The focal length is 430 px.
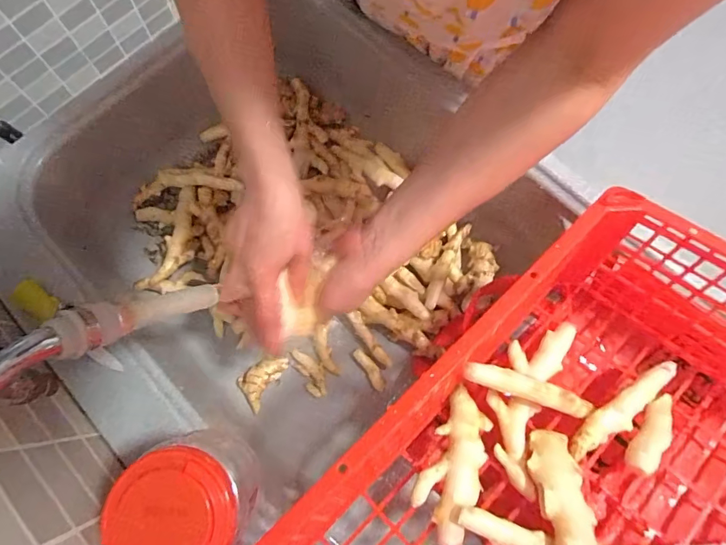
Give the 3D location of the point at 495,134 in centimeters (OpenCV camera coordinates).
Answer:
(10.2, -10.7, 35.0)

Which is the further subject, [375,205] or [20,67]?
[20,67]

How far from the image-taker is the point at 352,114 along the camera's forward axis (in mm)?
658

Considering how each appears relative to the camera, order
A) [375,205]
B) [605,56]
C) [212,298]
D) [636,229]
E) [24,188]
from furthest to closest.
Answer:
[375,205] > [24,188] > [636,229] > [212,298] > [605,56]

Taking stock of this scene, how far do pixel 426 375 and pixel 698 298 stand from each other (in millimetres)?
253

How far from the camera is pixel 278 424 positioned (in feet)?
1.793

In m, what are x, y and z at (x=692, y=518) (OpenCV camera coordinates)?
(0.265, 0.201, 0.383)

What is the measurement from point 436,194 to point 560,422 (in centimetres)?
23.9

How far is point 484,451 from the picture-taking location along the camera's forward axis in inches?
15.53

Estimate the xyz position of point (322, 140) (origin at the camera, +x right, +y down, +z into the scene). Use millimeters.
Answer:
(-63, -198, 644)

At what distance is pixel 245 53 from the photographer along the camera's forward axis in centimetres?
34.7

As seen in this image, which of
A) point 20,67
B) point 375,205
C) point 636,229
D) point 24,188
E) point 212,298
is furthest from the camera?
point 20,67

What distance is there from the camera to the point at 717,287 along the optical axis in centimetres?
37.9

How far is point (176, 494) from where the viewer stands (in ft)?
0.879

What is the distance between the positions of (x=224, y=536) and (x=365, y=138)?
1.787 ft

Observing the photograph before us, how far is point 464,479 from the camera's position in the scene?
0.378 m

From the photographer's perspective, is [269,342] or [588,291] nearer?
[269,342]

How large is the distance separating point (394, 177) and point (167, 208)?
1.129ft

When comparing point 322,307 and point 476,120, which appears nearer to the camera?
point 476,120

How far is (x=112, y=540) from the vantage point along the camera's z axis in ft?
0.842

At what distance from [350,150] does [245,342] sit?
323 millimetres

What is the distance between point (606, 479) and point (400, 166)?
0.448 metres

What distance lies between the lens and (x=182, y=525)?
0.864 feet
